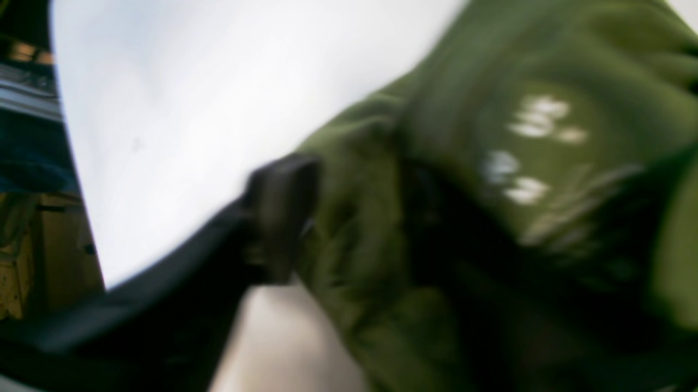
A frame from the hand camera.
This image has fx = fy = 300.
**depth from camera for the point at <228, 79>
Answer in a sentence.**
In this image, the depth of the point at <228, 79> is roughly 8.1 inches.

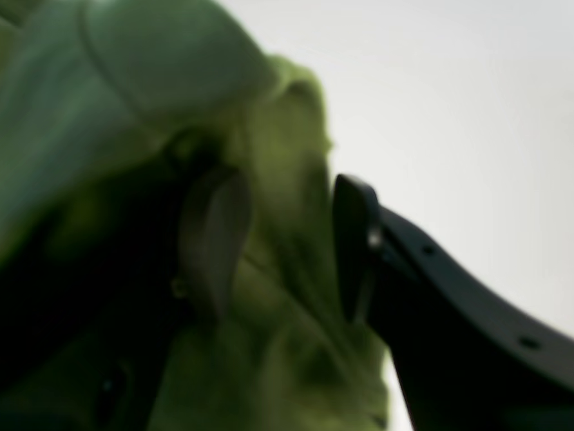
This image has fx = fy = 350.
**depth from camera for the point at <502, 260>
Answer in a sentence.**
In this image, the depth of the point at <502, 260> is roughly 6.0 inches.

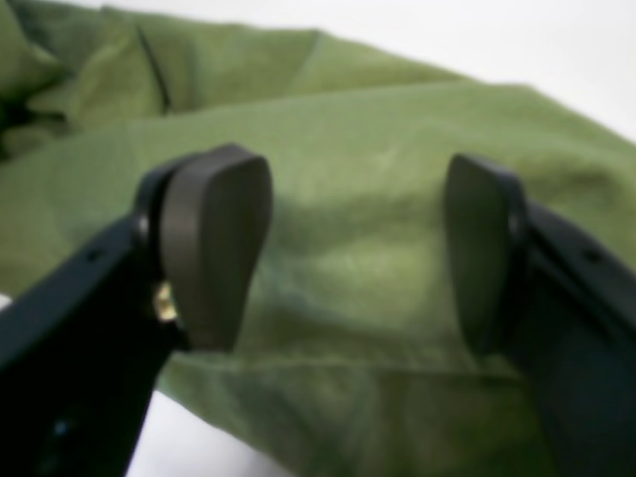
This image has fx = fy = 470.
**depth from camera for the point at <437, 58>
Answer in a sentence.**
In this image, the depth of the point at <437, 58> is roughly 7.2 inches.

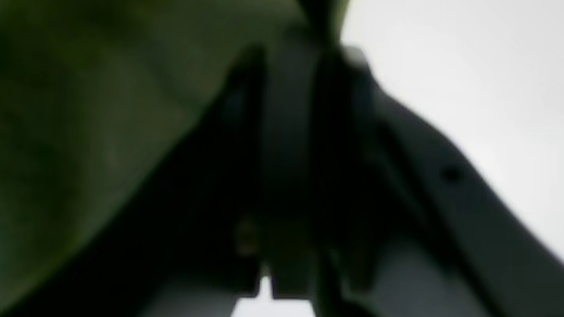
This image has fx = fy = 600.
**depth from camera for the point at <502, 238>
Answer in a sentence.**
In this image, the depth of the point at <502, 238> is roughly 2.8 inches.

